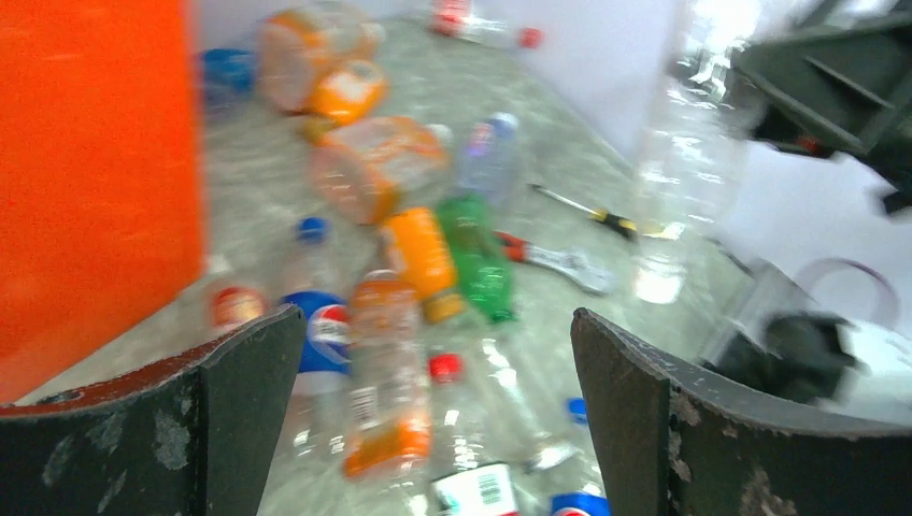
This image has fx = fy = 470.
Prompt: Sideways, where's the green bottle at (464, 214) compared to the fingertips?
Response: Right: 1.3 centimeters.

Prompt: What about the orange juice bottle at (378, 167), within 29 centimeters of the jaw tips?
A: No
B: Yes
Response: A

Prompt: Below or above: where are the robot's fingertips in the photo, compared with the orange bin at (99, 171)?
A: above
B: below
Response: B

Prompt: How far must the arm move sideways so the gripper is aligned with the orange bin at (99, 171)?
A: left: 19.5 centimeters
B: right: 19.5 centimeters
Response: A

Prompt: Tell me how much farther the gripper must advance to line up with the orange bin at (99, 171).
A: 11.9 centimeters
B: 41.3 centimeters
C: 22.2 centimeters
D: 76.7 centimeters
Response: A

